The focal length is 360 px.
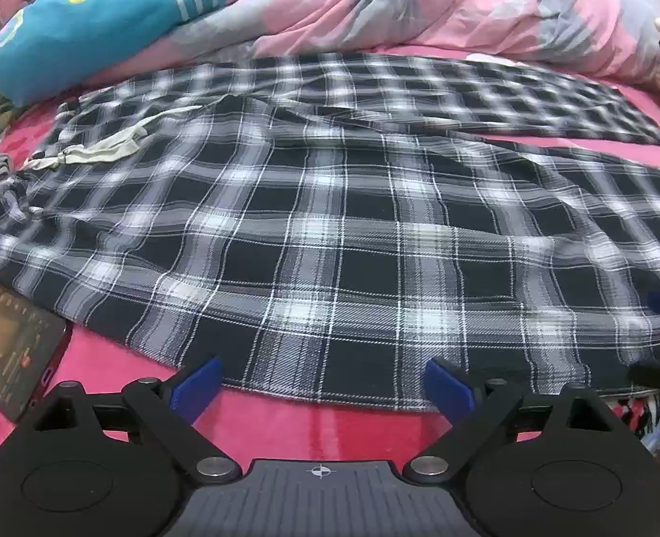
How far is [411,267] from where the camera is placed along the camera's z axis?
19.6cm

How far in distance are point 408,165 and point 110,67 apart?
0.553 metres

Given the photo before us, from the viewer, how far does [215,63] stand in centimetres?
49.9

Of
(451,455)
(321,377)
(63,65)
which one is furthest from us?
(63,65)

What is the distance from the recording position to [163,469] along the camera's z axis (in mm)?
59

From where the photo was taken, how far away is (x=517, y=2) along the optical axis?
43.5cm

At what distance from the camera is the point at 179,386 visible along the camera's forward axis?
0.107m

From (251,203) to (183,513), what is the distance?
210mm

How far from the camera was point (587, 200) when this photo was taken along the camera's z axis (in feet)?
0.759

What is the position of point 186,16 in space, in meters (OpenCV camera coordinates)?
(-0.223, -0.399, 0.435)

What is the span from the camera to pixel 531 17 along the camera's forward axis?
442 mm

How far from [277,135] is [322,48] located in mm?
288

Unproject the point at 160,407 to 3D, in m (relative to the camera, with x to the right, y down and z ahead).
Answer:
(-0.045, 0.037, 0.083)

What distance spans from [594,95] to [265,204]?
0.580 meters

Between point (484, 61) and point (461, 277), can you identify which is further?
point (484, 61)

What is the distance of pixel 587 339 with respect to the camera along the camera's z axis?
15.8 cm

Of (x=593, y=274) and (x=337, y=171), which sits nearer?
(x=593, y=274)

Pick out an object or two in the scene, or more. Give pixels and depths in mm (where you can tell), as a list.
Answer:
- pink-grey quilt (370, 2): 442 mm
- phone (2, 340)
- blue cushion (93, 15): 373 mm
- pink bed sheet (301, 423): 148 mm
